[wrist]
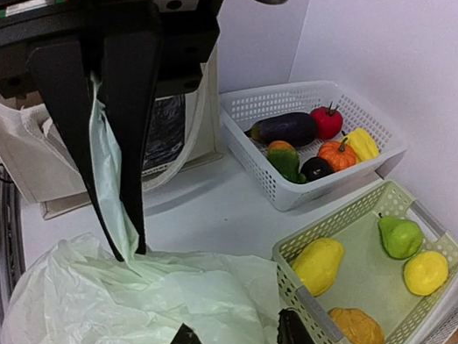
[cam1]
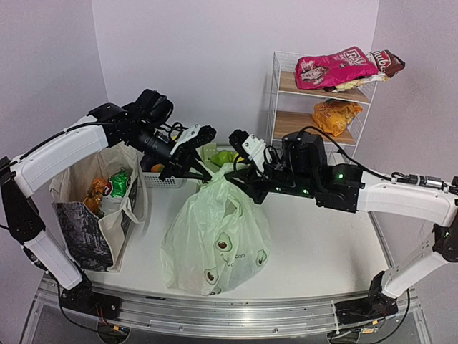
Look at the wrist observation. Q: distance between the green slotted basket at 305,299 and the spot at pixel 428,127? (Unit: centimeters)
Best guess: 43.6 cm.
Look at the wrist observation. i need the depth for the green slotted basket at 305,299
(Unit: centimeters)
Maybe 32.0 cm.
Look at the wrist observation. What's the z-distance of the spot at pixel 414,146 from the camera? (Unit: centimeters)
That's 55.0 cm.
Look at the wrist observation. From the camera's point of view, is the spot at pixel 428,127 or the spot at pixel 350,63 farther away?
The spot at pixel 350,63.
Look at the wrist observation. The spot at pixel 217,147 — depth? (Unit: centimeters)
Looks like 57.2 cm.
